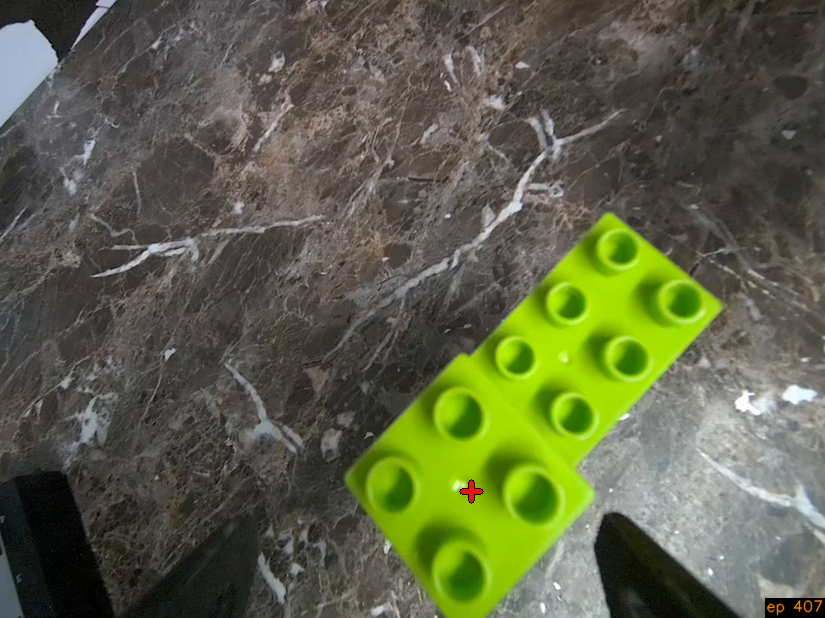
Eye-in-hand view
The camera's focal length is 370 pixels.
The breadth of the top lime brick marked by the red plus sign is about 0.029 m.
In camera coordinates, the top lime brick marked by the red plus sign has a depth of 0.061 m.
